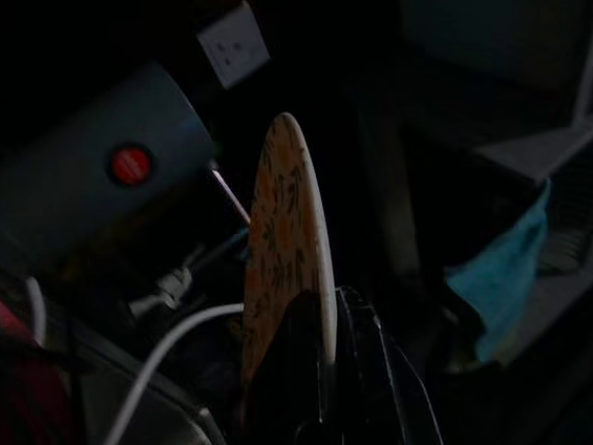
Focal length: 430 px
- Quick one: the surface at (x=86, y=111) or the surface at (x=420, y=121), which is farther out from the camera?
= surface at (x=420, y=121)
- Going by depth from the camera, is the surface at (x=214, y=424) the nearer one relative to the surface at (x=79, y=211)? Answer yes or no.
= No
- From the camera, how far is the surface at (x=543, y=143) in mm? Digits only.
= 480
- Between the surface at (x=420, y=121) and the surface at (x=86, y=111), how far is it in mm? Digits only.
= 403
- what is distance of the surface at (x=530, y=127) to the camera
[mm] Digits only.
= 495
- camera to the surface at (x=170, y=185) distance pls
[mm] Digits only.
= 440
